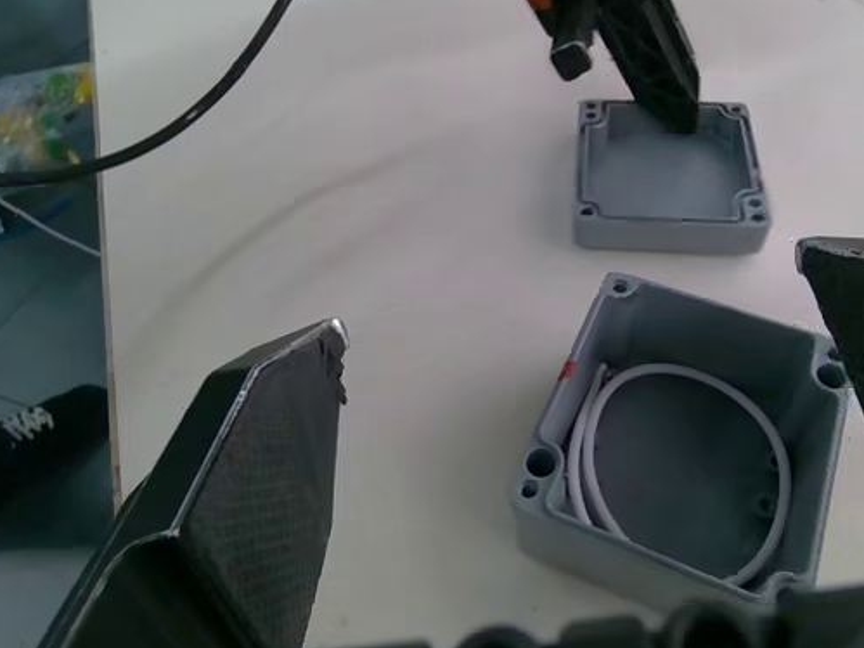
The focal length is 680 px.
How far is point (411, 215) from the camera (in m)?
0.255
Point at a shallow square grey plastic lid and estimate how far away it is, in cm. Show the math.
Location: (672, 177)
Opposite edges: (578, 174), (761, 179)
Size in pixels = sqrt((761 - 578)^2 + (179 - 174)^2) = 183 px
Real size: about 6.9 cm
Distance = focal length * real size / size in pixels = 680 * 6.9 / 183 = 25.6 cm
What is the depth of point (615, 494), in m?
0.184
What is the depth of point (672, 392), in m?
0.203
